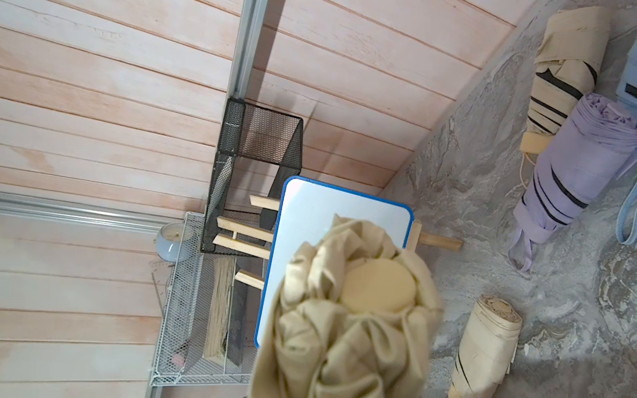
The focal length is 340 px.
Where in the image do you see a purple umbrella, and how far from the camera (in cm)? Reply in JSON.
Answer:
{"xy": [575, 163], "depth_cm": 31.8}

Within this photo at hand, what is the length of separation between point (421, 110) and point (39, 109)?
0.73 metres

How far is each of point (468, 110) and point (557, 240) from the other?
0.27 metres

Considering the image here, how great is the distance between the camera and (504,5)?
0.47 meters

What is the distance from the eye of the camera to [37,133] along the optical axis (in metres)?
0.73

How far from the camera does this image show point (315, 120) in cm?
67.7

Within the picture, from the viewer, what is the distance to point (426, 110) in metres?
0.64

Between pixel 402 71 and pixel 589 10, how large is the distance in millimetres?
275

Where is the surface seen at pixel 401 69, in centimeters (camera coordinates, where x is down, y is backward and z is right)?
(-20.8, -57.2, 14.4)

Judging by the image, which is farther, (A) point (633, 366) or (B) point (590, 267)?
(B) point (590, 267)

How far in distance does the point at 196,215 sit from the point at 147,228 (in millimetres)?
182

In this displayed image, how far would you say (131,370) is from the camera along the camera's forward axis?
0.79m

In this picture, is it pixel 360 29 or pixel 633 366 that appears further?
pixel 360 29

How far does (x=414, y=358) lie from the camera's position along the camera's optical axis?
0.07 metres

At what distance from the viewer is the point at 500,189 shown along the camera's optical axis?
474 mm

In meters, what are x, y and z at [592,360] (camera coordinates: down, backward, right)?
(0.155, -0.330, 0.283)

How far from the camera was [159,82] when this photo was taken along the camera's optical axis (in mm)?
622

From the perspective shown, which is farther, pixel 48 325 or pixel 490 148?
pixel 48 325
